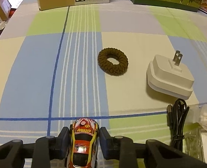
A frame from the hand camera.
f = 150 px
| camera-to-checked tablecloth seen at x=28, y=78 distance | 20.4 cm |
| the small toy car seen at x=82, y=147 distance from lens | 12.8 cm |
| direct distance the spot at pixel x=92, y=38–the white plug adapter seen at x=168, y=78 | 15.5 cm |
| measured depth of the spot at pixel x=66, y=61 | 23.0 cm |
